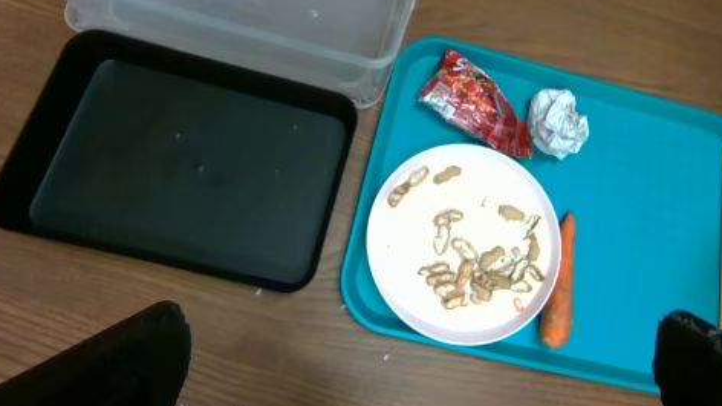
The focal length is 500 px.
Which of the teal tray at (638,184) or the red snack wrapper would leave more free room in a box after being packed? The red snack wrapper.
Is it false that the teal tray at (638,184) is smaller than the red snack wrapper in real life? Yes.
